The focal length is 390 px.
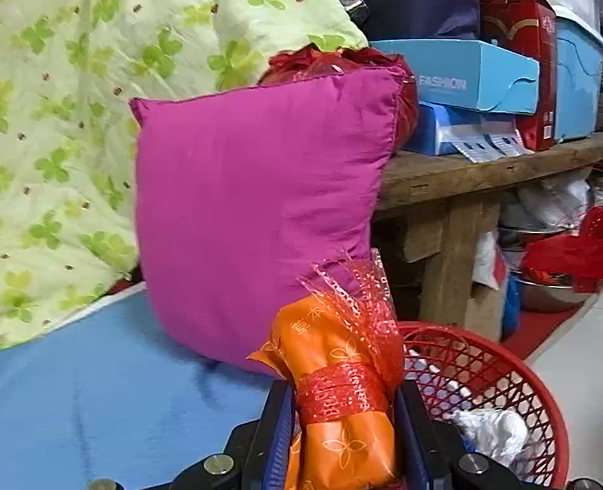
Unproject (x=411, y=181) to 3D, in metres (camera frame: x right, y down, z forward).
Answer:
(0.132, -0.079, 0.456)

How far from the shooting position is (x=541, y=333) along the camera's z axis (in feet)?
3.552

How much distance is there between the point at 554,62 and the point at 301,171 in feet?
2.161

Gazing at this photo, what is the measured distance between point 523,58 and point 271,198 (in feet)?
1.694

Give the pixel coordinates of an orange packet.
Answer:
(340,412)

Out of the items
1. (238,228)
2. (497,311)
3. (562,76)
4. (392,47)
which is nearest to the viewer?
(238,228)

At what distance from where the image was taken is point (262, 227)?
0.385 m

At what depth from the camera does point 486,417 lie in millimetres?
287

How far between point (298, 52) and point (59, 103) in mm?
715

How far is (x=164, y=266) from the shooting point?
0.486 m

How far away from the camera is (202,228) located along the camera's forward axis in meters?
0.427

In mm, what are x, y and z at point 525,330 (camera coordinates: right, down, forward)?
(734, 268, 1103)

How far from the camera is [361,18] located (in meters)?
0.628

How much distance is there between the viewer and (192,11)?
0.598m

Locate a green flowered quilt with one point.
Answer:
[25,111]

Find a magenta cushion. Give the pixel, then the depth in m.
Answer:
(251, 211), 0.389 m

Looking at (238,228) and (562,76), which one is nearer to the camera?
(238,228)

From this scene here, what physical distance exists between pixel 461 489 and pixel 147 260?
1.675 feet

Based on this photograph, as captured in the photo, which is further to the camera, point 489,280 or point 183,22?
point 489,280

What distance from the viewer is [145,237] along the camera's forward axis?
0.498 metres

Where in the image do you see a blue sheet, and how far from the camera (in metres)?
(57, 458), 0.384 metres

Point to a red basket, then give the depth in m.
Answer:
(543, 394), 0.275 m
